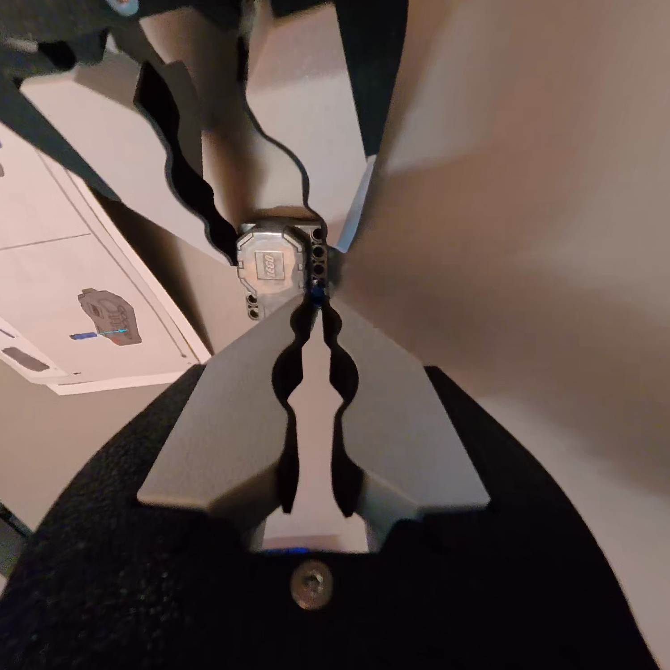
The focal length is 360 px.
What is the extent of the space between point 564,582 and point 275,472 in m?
0.048

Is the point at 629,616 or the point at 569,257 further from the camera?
the point at 569,257

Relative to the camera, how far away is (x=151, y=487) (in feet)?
0.212

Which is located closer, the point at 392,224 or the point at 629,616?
the point at 629,616

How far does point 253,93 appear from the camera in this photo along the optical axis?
0.084 m

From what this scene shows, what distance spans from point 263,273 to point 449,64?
0.345ft

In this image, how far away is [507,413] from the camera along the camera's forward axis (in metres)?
0.213

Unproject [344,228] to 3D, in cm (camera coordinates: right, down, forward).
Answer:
(0.3, -4.1, 13.8)

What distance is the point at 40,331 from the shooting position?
0.627ft

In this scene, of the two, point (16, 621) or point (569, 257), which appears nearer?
point (16, 621)

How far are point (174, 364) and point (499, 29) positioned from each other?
0.213 metres

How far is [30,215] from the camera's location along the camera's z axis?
0.465 feet

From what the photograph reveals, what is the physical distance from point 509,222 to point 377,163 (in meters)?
0.063

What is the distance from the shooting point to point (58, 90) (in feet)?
0.261

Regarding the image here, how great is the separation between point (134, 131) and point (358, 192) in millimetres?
67

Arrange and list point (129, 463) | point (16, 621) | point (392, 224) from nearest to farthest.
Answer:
1. point (16, 621)
2. point (129, 463)
3. point (392, 224)

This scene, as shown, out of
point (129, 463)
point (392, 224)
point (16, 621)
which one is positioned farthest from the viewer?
point (392, 224)

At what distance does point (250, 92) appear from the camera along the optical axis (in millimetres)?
84

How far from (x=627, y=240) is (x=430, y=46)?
113mm

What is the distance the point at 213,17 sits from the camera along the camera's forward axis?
6.9 centimetres

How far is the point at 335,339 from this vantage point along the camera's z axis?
0.107 metres

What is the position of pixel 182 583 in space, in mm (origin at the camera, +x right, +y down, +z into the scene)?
(-21, 34, 49)

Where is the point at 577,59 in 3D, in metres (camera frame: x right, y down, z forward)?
(0.084, -0.097, 0.132)
